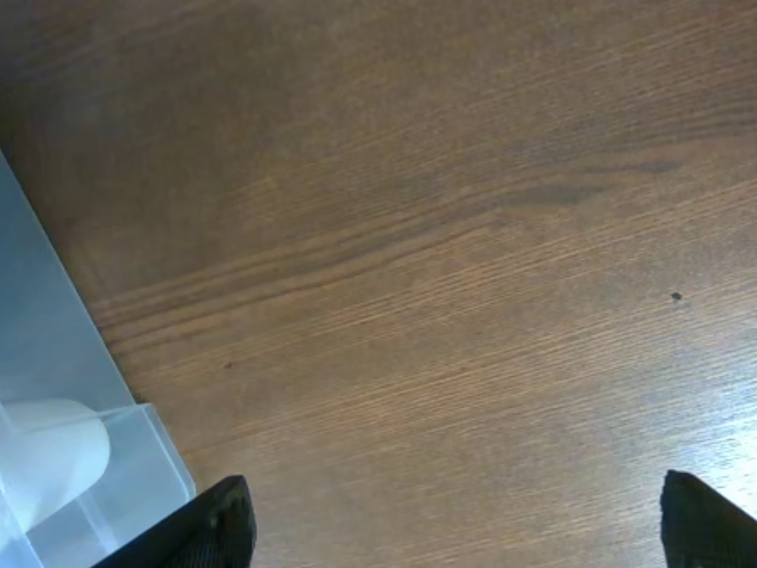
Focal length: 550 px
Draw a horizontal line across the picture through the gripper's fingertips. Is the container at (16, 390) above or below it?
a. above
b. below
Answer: a.
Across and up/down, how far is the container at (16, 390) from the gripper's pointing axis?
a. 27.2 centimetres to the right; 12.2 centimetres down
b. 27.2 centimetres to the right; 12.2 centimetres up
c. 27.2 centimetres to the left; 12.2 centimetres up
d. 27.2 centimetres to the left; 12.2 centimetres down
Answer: d.
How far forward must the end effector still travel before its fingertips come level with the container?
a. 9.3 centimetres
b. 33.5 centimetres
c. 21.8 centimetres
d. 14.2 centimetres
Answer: c.
